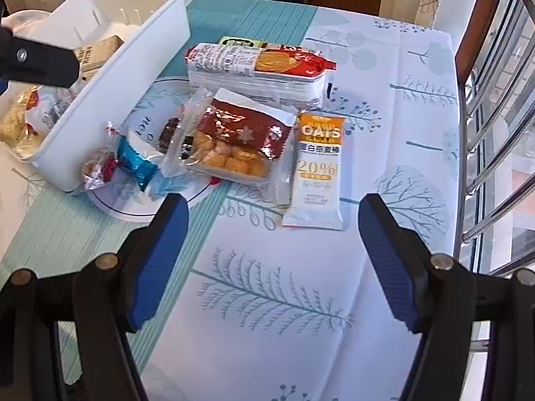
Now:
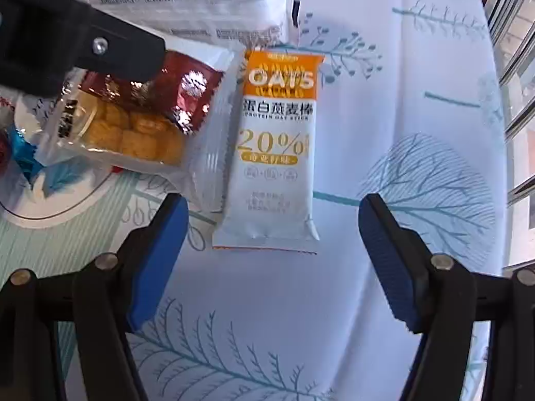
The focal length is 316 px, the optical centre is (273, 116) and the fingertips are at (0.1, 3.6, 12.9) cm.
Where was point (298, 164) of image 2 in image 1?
[331, 180]
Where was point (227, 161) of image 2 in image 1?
[291, 177]
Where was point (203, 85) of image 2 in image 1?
[280, 133]
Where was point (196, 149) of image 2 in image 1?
[276, 169]
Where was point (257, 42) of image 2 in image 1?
[304, 107]
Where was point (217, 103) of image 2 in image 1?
[287, 144]
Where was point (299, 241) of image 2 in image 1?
[332, 222]
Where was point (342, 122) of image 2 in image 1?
[355, 157]
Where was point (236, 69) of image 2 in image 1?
[295, 125]
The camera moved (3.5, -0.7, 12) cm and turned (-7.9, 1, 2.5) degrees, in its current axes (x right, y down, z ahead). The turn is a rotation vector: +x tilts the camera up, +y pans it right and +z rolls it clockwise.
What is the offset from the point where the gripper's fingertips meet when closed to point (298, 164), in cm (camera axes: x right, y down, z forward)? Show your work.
In image 1: (331, 180)
Lens distortion: too large to triangulate
Estimated depth ≈ 14.8 cm
Right of the camera = (x - centre x) × depth / focal length = (298 - 273) × 14.8 / 316 = 1.2 cm
Down from the camera = (y - centre y) × depth / focal length = (164 - 116) × 14.8 / 316 = 2.2 cm
Offset = (right, down, depth) - fingertips = (1.2, 2.2, 14.8) - (0.1, 3.6, 12.9) = (1.1, -1.4, 1.9) cm
Would closing now pinch that exact spot? no
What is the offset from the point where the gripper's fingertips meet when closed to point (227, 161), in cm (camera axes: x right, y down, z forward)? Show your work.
In image 1: (291, 177)
Lens distortion: small
With the camera's turn undone = (291, 177) rotated by (7.9, -1, -2.5) degrees = (287, 132)
Shift in x = 287 - 227 = 60 px
Pixels from centre = 287 - 273 = 14 px
Depth = (focal length × move right - pixels from centre × move ahead) / shift = (316 × 3.5 - 14 × 12) / 60 = (1106 - 168) / 60 = 938 / 60 = 15.6 cm
Right of the camera = (x - centre x) × depth / focal length = (227 - 273) × 15.6 / 316 = -2.3 cm
Down from the camera = (y - centre y) × depth / focal length = (161 - 116) × 15.6 / 316 = 2.2 cm
Offset = (right, down, depth) - fingertips = (-2.3, 2.2, 15.6) - (0.1, 3.6, 12.9) = (-2.4, -1.4, 2.7) cm
Would closing now pinch that exact spot? no
